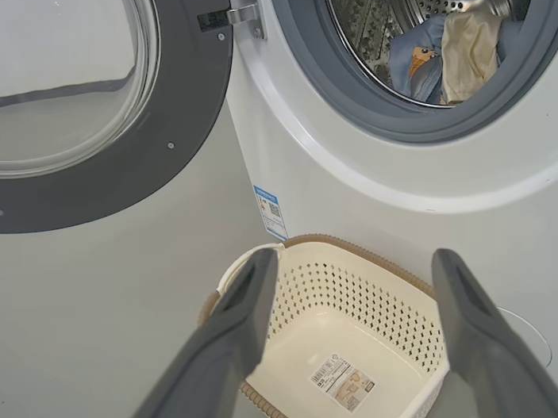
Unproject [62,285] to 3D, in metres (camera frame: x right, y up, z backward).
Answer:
(-0.380, -0.136, -0.764)

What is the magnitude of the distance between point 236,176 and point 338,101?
0.53m

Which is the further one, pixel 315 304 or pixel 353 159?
pixel 315 304

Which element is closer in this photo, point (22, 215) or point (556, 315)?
point (556, 315)

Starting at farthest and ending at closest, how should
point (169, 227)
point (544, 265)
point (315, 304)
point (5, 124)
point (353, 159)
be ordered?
point (169, 227) > point (315, 304) > point (353, 159) > point (5, 124) > point (544, 265)

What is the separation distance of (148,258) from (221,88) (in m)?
0.41

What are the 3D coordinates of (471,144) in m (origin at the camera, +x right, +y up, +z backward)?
(0.179, 0.060, -0.341)

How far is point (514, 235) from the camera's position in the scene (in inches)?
13.03

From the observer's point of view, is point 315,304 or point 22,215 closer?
point 22,215

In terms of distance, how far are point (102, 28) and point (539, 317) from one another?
1.669ft

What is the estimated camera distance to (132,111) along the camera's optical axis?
452mm

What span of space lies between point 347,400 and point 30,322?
541 mm

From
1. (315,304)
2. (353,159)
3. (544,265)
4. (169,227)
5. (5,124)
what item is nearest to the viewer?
(544,265)

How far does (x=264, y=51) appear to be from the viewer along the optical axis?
48.7 centimetres

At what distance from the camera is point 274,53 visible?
0.48 metres

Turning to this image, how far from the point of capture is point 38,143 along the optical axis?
1.411 feet

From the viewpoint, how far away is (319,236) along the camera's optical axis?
53.9 centimetres

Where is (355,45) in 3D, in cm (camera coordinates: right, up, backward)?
(9.5, 20.5, -47.5)

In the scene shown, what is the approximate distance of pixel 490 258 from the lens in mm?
367

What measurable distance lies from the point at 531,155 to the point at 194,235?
2.068 ft

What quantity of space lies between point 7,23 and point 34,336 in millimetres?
503

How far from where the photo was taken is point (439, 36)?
1.440 ft

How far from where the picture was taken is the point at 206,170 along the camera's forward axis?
988mm
